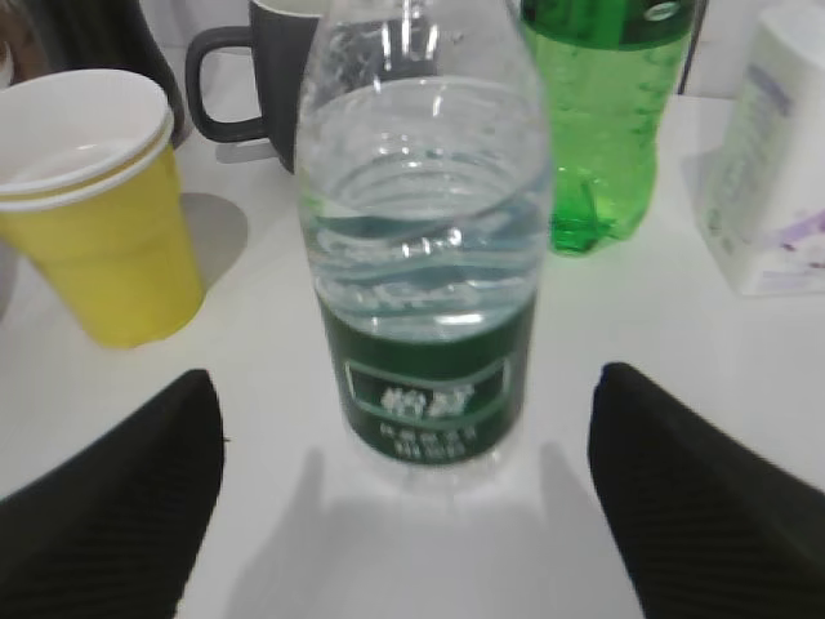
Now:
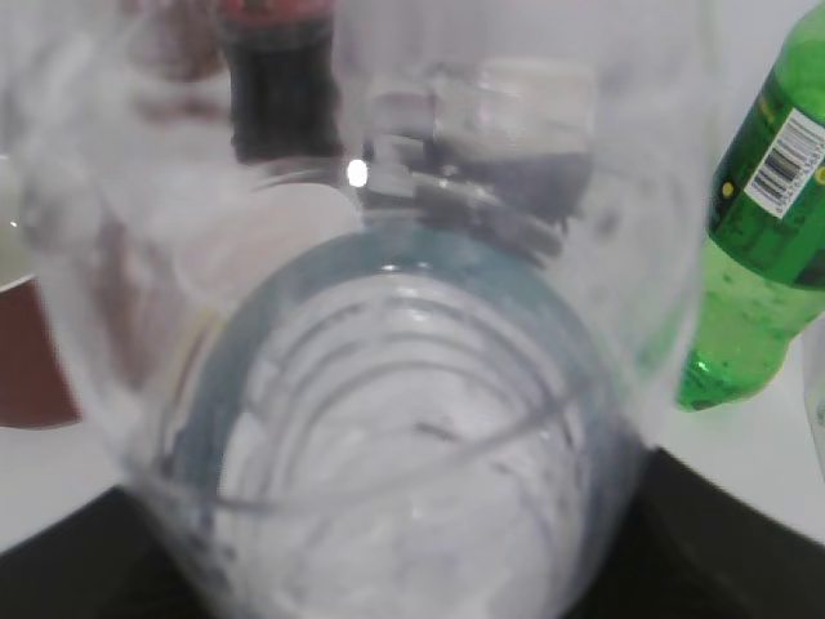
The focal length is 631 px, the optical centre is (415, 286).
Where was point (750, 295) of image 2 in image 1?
[589, 83]
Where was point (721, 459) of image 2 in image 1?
[614, 284]
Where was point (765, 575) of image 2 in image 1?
on the gripper
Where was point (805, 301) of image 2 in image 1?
[643, 68]
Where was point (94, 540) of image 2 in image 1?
on the gripper
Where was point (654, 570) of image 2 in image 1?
on the gripper
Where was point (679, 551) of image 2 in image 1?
on the gripper
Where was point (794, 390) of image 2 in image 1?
[680, 211]
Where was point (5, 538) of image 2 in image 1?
out of view
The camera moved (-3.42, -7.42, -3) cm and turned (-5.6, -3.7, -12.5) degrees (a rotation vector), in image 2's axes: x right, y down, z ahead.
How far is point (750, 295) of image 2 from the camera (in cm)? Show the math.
Match in image 1: (589, 83)
Lens distortion: small
With the camera's turn undone = (589, 83) rotated by (5.6, 3.7, 12.5) degrees = (690, 58)
Shift in y = 58 - 295 = -237 px
Pixels from centre = 58 - 286 = -228 px
Depth = (focal length * move down - pixels from centre * move ahead) / shift = (631 * (-7.42) - (-228) * (-3)) / (-237) = (-4682.02 - 684) / (-237) = -5366.02 / (-237) = 22.6 cm
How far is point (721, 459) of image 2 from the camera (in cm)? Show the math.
Match in image 1: (614, 284)
Lens distortion: small
With the camera's turn undone = (614, 284) rotated by (5.6, 3.7, 12.5) degrees = (662, 271)
Shift in y = 271 - 459 = -188 px
Pixels from centre = 271 - 286 = -15 px
Depth = (focal length * move down - pixels from centre * move ahead) / shift = (631 * (-7.42) - (-15) * (-3)) / (-188) = (-4682.02 - 45) / (-188) = -4727.02 / (-188) = 25.1 cm
